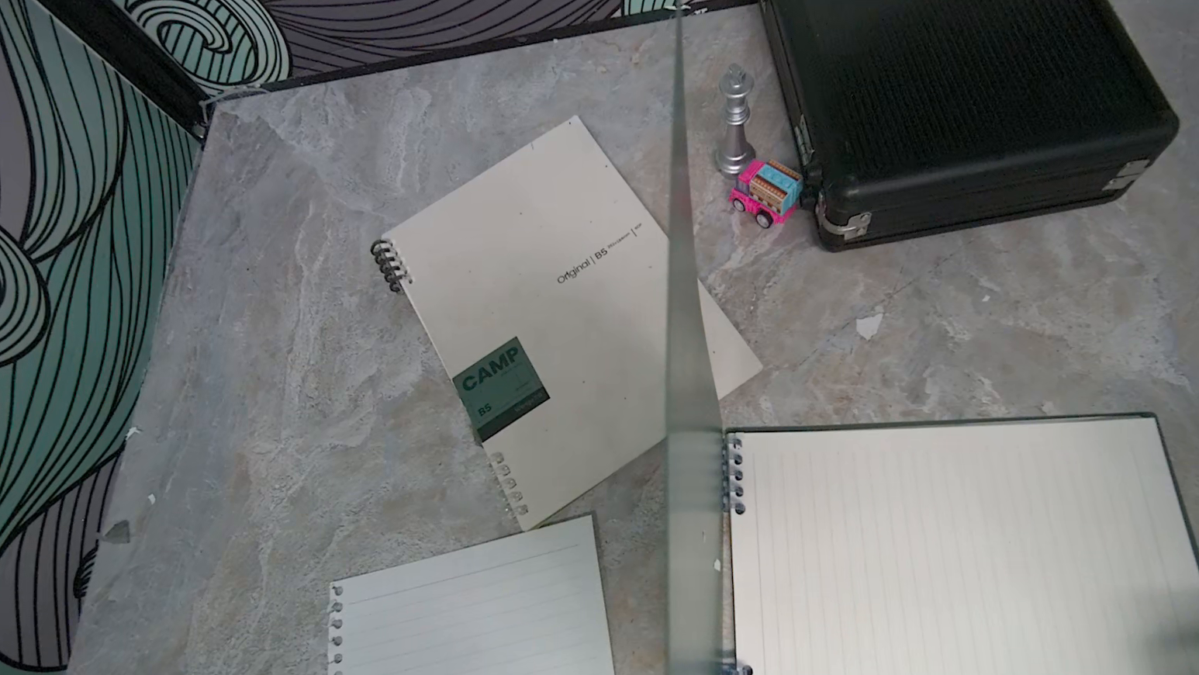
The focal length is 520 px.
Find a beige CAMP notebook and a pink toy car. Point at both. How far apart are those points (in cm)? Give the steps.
Beige CAMP notebook: at (533, 261), depth: about 39.9 cm
Pink toy car: at (766, 193), depth: about 36.5 cm
Offset in the image plane: about 17.6 cm
Depth offset = 39.9 - 36.5 = 3.4 cm
Distance = sqrt(offset in the image plane^2 + depth offset^2) = sqrt(17.6^2 + 3.4^2) = 17.9 cm
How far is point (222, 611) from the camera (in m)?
0.343
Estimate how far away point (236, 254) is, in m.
0.441
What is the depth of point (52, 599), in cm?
38.8
